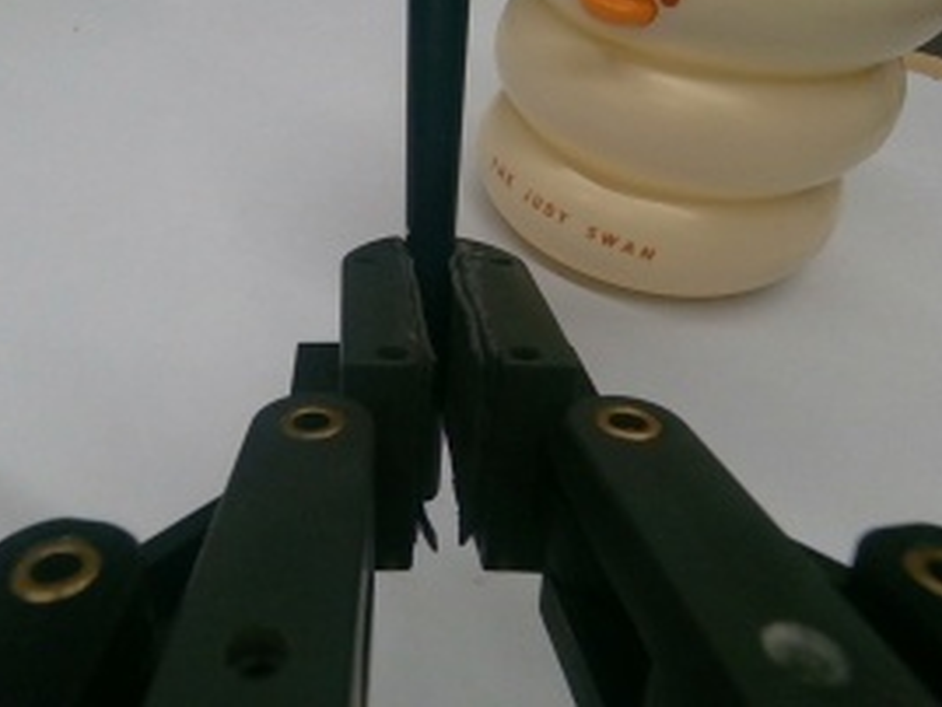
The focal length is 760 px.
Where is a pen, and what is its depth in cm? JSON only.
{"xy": [435, 61], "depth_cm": 7.8}
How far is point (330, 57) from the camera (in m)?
0.309
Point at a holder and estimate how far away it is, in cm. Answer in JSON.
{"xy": [723, 92], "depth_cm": 16.4}
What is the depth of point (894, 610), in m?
0.052
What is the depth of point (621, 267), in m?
0.193
